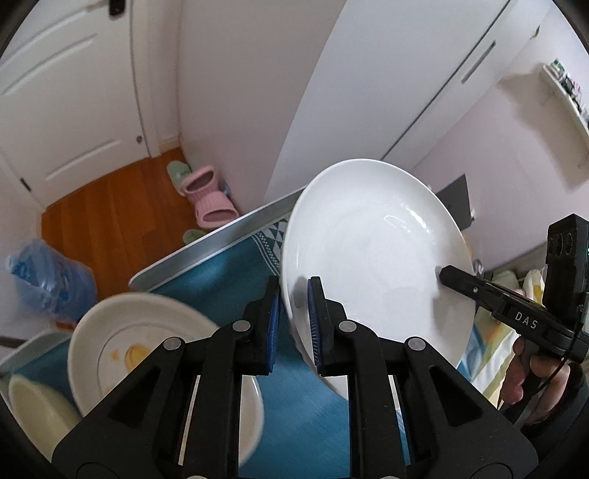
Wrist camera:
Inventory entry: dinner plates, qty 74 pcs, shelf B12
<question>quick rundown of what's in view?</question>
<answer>White dishes on a blue cloth, a black gripper, pink clogs on a wood floor, a white door and a hand holding a black device.</answer>
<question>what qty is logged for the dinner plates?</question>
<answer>74 pcs</answer>
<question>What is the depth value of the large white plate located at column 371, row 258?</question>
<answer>16.5 centimetres</answer>
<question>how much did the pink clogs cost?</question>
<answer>can't tell from the photo</answer>
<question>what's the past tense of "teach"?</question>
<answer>taught</answer>
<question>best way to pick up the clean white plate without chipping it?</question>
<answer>grip the rim gently, lift slowly</answer>
